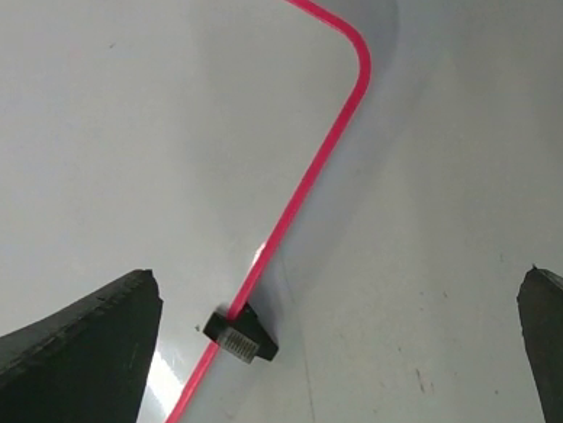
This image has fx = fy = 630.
1. How far does the camera sit from the spot at <148, 397>, in centimetres? No need to be exact.
Around 36 centimeters
2. Give the depth of the spot at <5, 35> relative to the camera. (in centimetres) No need to be exact.
Around 34 centimeters
3. Is the camera more than 20 centimeters away from the spot at <499, 239>?
Yes
4. Who's farther from the camera here, the spot at <315, 198> or the spot at <386, 337>?
The spot at <315, 198>
